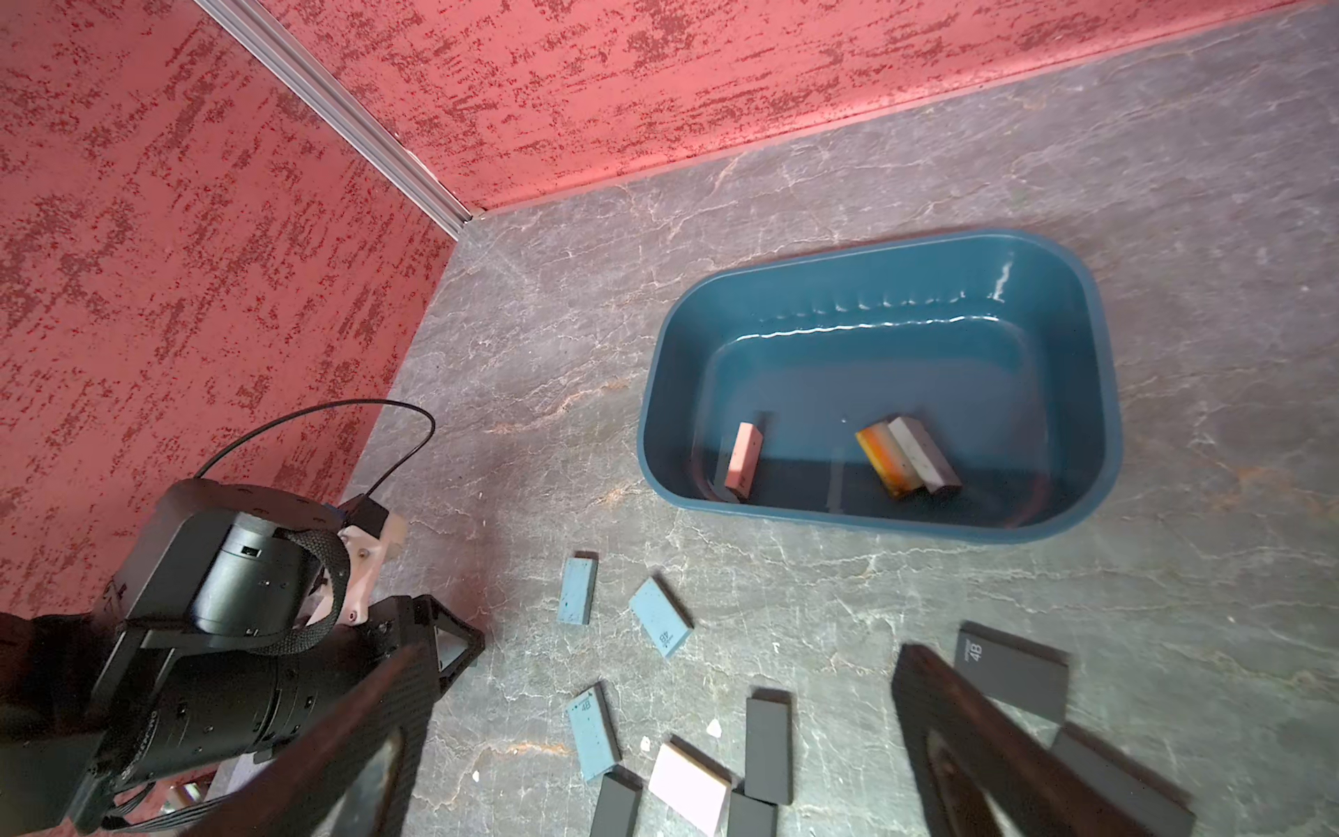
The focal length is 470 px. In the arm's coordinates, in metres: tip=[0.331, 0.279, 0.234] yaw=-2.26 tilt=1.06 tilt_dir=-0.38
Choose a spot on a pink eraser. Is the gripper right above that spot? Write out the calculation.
Pink eraser: at (741, 457)
Going straight down, the gripper lands at: (848, 692)
Error right in the image ~ -0.041 m
Error up in the image ~ 0.128 m
Image right, in the arm's axes = (cos(yaw), sin(yaw)) = (cos(-2.26), sin(-2.26)) = (-0.636, -0.772)
Image up, in the arm's axes = (-sin(yaw), cos(yaw)) = (0.772, -0.636)
Move = error right * image right + error up * image up = -0.041 * (-0.636, -0.772) + 0.128 * (0.772, -0.636) = (0.125, -0.050) m
New position = tip + move = (0.331, 0.279) + (0.125, -0.050) = (0.456, 0.229) m
Length of the move = sqrt(0.125**2 + (-0.050)**2) = 0.135 m
Lined up (within 0.02 m)? 0.135 >= 0.02, so no
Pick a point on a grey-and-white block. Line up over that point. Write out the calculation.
Grey-and-white block: at (923, 457)
Going straight down, the gripper lands at: (848, 692)
Error right in the image ~ 0.066 m
Error up in the image ~ 0.109 m
Image right, in the arm's axes = (cos(yaw), sin(yaw)) = (cos(-2.26), sin(-2.26)) = (-0.636, -0.772)
Image up, in the arm's axes = (-sin(yaw), cos(yaw)) = (0.772, -0.636)
Move = error right * image right + error up * image up = 0.066 * (-0.636, -0.772) + 0.109 * (0.772, -0.636) = (0.042, -0.120) m
New position = tip + move = (0.331, 0.279) + (0.042, -0.120) = (0.373, 0.159) m
Length of the move = sqrt(0.042**2 + (-0.120)**2) = 0.127 m
Already lined up (within 0.02 m)? 0.127 >= 0.02, so no
